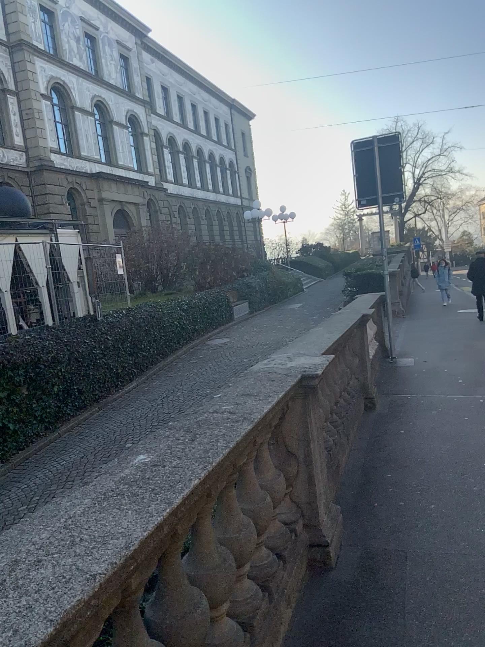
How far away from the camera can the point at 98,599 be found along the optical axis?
1.01 m

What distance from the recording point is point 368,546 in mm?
2980

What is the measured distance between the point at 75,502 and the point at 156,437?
482mm

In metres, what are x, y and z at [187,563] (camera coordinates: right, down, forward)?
(-0.18, 0.82, 1.77)

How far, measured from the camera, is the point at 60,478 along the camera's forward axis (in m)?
1.45

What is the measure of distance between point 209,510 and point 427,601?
1.32 metres

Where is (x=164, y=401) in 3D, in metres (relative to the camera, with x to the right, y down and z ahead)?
(-0.32, 0.35, 2.21)

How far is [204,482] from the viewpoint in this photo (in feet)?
4.88

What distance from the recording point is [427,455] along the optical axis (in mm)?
4273

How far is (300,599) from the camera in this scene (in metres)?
2.55

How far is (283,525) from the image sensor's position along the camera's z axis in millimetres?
2680

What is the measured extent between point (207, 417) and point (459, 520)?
6.91 feet

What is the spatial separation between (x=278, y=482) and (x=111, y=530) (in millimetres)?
1653

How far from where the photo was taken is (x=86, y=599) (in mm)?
929

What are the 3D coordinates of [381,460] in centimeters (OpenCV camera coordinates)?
(111, 114, 424)

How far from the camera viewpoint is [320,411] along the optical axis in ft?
11.8

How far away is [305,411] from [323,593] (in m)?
0.88
